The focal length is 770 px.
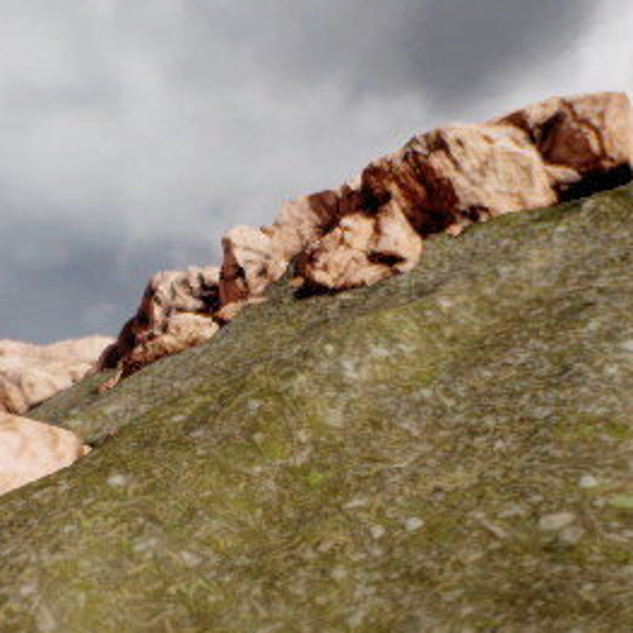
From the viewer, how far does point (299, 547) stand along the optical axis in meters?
31.1

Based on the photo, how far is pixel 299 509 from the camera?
1361 inches

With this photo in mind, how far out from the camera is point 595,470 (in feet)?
105

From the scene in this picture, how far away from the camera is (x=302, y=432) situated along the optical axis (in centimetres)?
4043

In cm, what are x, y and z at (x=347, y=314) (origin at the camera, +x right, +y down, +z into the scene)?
(255, 23, 7091)

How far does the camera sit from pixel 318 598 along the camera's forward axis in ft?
89.4

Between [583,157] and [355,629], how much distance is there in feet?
221

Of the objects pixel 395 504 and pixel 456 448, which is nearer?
pixel 395 504

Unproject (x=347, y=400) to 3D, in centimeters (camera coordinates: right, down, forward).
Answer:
(167, 493, 4380)

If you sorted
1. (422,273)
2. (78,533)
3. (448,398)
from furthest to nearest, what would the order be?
1. (422,273)
2. (448,398)
3. (78,533)

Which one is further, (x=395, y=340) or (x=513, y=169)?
(x=513, y=169)

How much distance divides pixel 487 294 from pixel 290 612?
38441 mm

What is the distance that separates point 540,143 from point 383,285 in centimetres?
2363

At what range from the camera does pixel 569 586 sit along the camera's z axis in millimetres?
24086

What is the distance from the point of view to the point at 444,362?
48.6m

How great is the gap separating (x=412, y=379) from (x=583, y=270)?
69.5 ft

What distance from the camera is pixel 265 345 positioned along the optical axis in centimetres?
7081

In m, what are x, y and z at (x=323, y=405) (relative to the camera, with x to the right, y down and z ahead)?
(0.32, 5.11, 42.97)

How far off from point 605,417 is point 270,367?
19.2 m

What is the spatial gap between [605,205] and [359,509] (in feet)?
159

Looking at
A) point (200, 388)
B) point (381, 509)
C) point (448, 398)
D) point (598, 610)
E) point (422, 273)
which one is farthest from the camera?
point (422, 273)

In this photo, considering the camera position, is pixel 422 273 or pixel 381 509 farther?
pixel 422 273

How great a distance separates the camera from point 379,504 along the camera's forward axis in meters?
33.8
